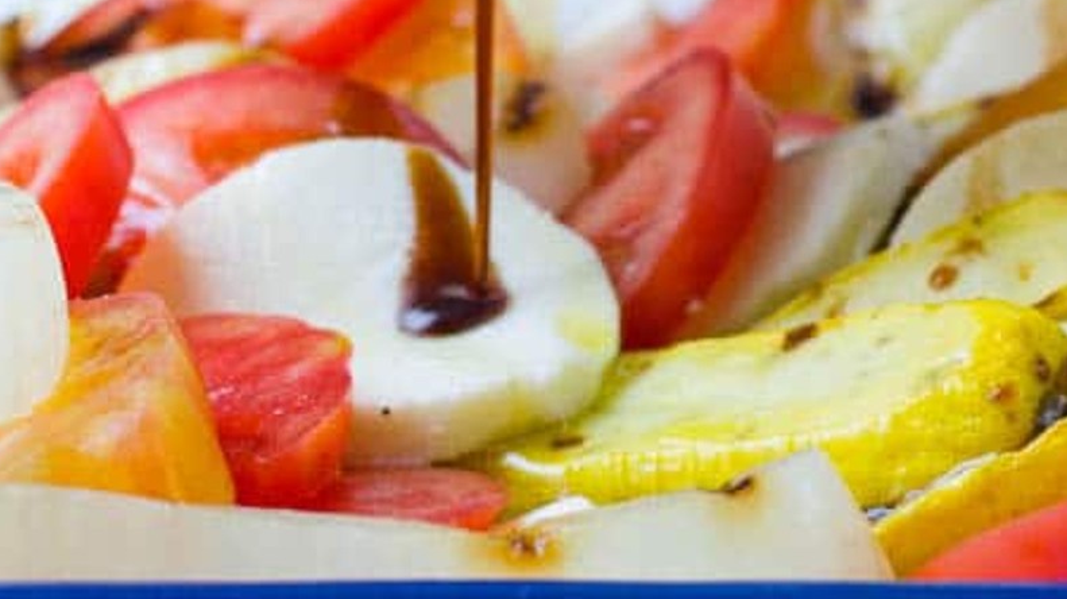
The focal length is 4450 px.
Prompt: Find the distance between the mozzarella slice with balsamic drop seen at (364, 290) and the camera.
Response: 0.435 m

